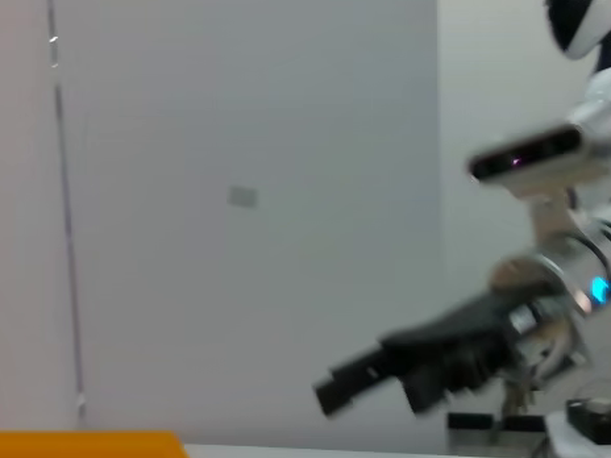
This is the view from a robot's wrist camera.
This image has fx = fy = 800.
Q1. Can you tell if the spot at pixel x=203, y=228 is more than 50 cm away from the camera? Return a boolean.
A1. true

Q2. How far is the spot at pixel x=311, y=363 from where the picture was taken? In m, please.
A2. 0.831 m

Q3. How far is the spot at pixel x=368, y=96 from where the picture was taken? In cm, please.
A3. 79.3 cm

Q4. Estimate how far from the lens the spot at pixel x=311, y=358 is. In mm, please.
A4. 830 mm

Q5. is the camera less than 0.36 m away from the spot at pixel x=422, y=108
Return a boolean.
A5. false

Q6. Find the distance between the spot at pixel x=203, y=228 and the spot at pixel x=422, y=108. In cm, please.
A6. 25.2 cm

